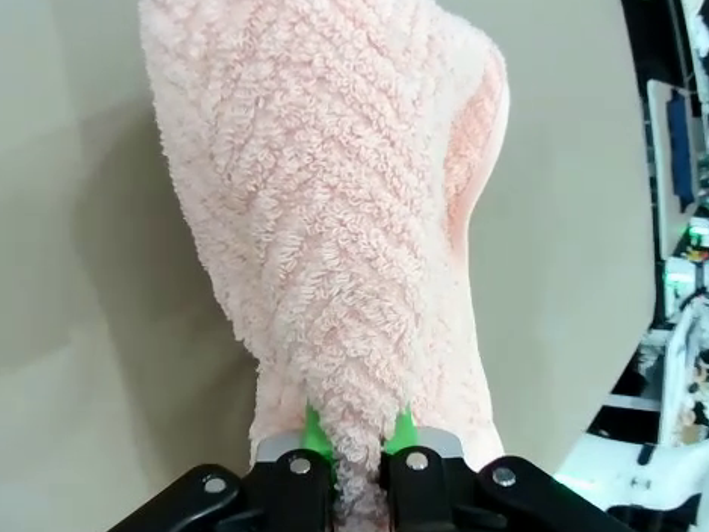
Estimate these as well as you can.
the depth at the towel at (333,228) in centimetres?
11.7

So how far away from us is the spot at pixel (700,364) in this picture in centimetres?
240.3

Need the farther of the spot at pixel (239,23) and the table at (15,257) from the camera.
table at (15,257)

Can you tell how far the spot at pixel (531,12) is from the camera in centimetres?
47.3

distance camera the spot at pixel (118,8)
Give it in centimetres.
18.1

